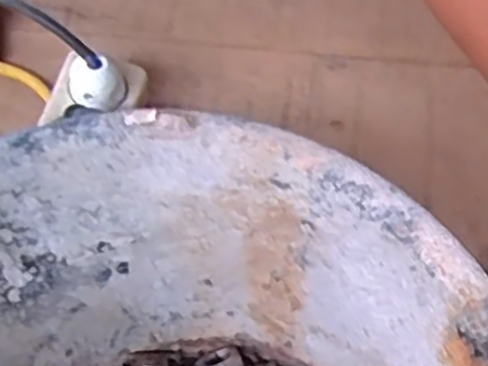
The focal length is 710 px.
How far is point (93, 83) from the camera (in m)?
0.453
